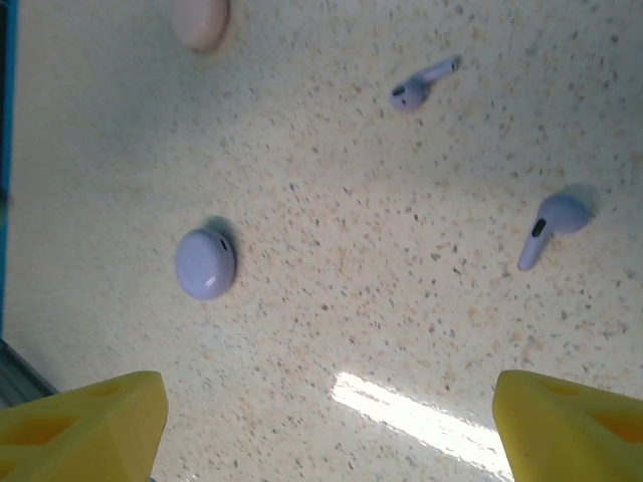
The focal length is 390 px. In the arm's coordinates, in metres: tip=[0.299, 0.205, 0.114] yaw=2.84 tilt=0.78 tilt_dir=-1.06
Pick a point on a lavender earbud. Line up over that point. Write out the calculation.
Lavender earbud: at (409, 94)
Where the gripper would land: (463, 328)
Error right in the picture ≈ -0.017 m
Error up in the picture ≈ 0.107 m
Picture right, in the arm's axes = (cos(yaw), sin(yaw)) = (cos(2.84), sin(2.84)) = (-0.955, 0.297)
Picture up, in the arm's axes = (-sin(yaw), cos(yaw)) = (-0.297, -0.955)
Move = error right * picture right + error up * picture up = -0.017 * (-0.955, 0.297) + 0.107 * (-0.297, -0.955) = (-0.016, -0.107) m
New position = tip + move = (0.299, 0.205) + (-0.016, -0.107) = (0.283, 0.098) m
Length of the move = sqrt((-0.016)^2 + (-0.107)^2) = 0.108 m
Lined up already (within 0.02 m)? 0.108 >= 0.02, so no
